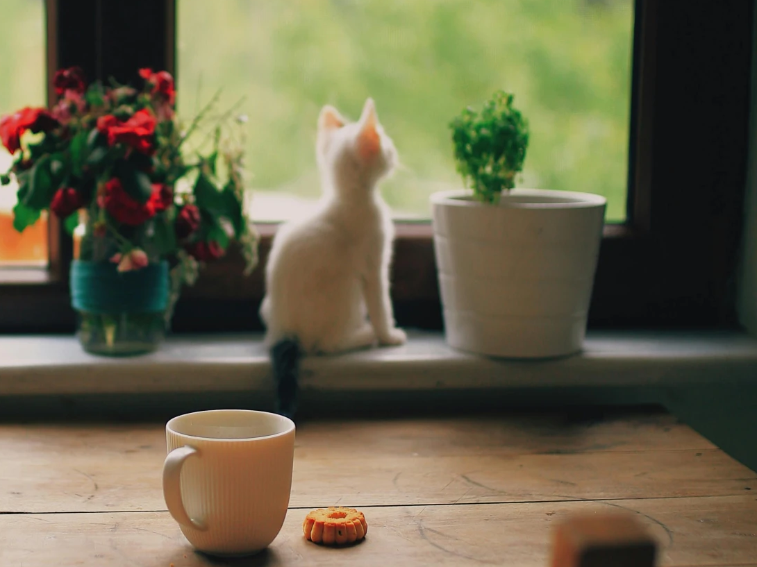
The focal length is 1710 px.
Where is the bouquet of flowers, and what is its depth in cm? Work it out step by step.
Pixel: (129, 175)
Endpoints: (5, 116), (253, 237)
Apparent size = sqrt((253 - 5)^2 + (237 - 116)^2) = 276 px
Physical size: about 23.8 cm
Depth = focal length * physical size / apparent size = 1710 * 23.8 / 276 = 147.5 cm
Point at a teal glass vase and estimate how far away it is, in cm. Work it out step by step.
Pixel: (119, 307)
Endpoints: (71, 290), (167, 324)
Apparent size = sqrt((167 - 71)^2 + (324 - 290)^2) = 102 px
Physical size: about 8.9 cm
Depth = focal length * physical size / apparent size = 1710 * 8.9 / 102 = 149.2 cm
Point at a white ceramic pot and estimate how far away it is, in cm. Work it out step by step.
Pixel: (517, 270)
Endpoints: (485, 355), (547, 190)
Apparent size = sqrt((547 - 485)^2 + (355 - 190)^2) = 176 px
Physical size: about 15.1 cm
Depth = focal length * physical size / apparent size = 1710 * 15.1 / 176 = 146.7 cm
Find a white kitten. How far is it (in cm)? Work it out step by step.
Pixel: (337, 247)
Endpoints: (320, 348), (369, 97)
Apparent size = sqrt((369 - 320)^2 + (348 - 97)^2) = 256 px
Physical size: about 22.3 cm
Depth = focal length * physical size / apparent size = 1710 * 22.3 / 256 = 149.0 cm
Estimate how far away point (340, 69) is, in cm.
161.1
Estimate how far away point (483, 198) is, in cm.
148.7
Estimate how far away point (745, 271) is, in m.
1.58
